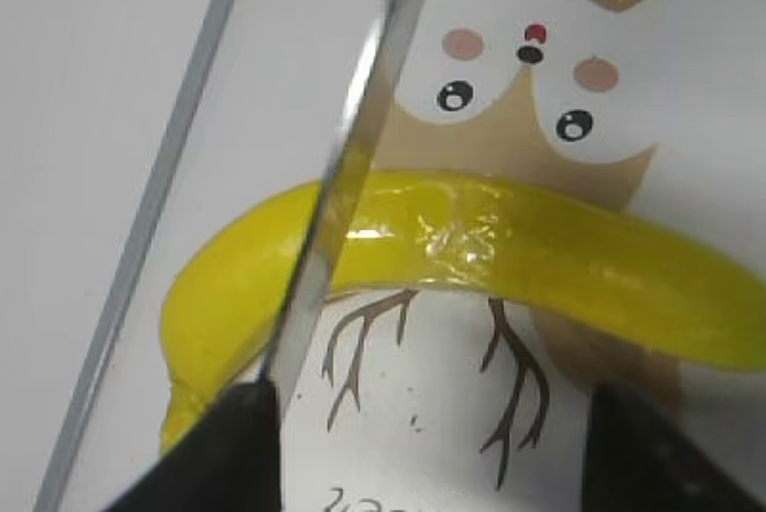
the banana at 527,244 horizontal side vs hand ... right
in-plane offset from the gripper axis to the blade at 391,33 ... 0.9 centimetres left, then 2.1 centimetres up
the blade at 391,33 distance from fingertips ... 19.3 centimetres
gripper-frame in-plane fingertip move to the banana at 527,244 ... 2.8 centimetres right, then 2.3 centimetres down
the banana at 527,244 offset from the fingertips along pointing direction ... 12.8 centimetres
